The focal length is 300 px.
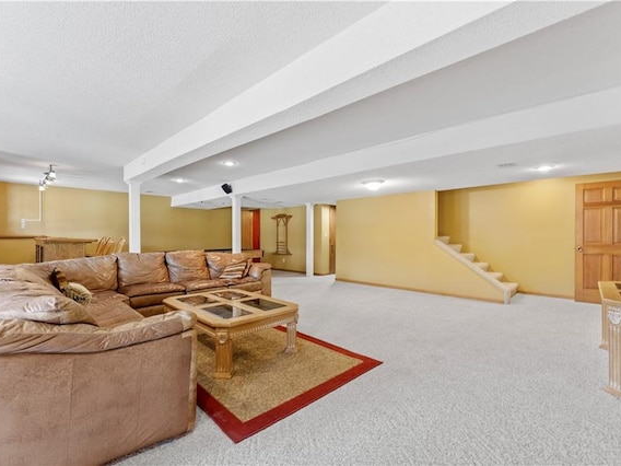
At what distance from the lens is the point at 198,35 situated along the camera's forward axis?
5.93 ft

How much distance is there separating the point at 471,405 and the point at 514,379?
2.14 feet

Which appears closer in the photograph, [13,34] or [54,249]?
[13,34]

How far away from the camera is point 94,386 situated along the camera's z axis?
1371mm

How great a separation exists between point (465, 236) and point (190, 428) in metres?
6.29

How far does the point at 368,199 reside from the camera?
23.3ft

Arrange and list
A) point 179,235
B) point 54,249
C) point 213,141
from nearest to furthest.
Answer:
point 213,141 < point 54,249 < point 179,235

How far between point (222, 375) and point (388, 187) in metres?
4.48

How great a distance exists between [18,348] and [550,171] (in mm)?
5709

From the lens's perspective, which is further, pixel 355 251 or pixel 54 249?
pixel 355 251

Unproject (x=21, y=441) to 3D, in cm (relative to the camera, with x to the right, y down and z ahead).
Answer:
(-121, 87, 122)

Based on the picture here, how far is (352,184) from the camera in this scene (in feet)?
17.7

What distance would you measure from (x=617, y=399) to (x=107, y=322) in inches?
151

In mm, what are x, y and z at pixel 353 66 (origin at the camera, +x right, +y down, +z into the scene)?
(251, -976, 1769)

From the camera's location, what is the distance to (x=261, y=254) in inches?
330

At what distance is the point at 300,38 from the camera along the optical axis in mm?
1864

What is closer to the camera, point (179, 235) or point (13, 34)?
point (13, 34)

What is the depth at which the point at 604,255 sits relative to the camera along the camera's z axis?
16.2 feet

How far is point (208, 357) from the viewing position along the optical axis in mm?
2724

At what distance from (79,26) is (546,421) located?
12.0 ft

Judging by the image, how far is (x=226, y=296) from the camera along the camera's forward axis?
346 centimetres

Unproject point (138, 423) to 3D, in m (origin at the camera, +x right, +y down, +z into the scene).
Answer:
(-0.88, 0.97, 1.51)

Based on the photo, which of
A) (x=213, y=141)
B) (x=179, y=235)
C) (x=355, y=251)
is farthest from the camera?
(x=179, y=235)
